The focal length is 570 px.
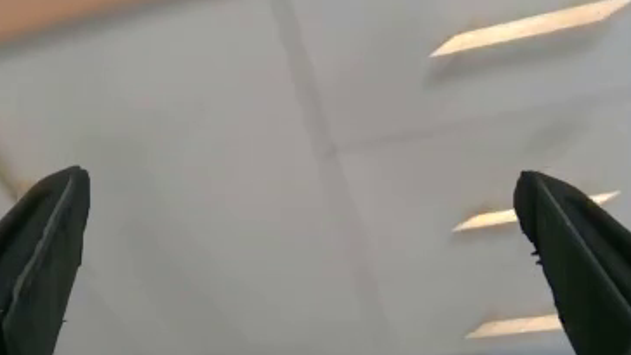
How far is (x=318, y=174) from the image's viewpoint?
0.657 meters

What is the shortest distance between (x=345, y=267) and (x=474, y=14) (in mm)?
365

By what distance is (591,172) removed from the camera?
0.670m

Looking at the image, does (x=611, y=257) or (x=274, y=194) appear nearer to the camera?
(x=611, y=257)

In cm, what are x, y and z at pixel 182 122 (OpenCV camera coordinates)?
(-14.5, -6.0, 60.9)

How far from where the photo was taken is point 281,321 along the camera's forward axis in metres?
0.843

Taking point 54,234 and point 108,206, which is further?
point 108,206

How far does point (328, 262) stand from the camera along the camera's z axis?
75.4 cm

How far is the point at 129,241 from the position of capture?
28.87 inches

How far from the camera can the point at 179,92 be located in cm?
58.5

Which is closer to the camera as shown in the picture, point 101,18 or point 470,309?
point 101,18

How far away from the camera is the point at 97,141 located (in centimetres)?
62.7

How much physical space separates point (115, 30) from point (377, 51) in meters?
0.255

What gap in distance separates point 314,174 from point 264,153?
64mm

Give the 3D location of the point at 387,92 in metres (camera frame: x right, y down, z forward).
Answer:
(0.072, -0.086, 0.592)

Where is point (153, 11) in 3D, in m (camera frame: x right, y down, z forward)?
(-0.153, -0.157, 0.527)

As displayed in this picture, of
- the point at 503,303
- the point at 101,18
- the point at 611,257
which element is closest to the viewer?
the point at 611,257

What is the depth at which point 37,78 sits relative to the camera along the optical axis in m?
0.573

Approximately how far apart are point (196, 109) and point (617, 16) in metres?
0.413

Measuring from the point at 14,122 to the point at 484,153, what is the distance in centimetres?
52.6

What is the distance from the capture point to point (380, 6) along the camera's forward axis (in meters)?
0.534

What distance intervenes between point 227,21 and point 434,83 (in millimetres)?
215

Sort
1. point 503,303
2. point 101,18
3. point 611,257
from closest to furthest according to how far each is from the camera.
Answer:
point 611,257 → point 101,18 → point 503,303
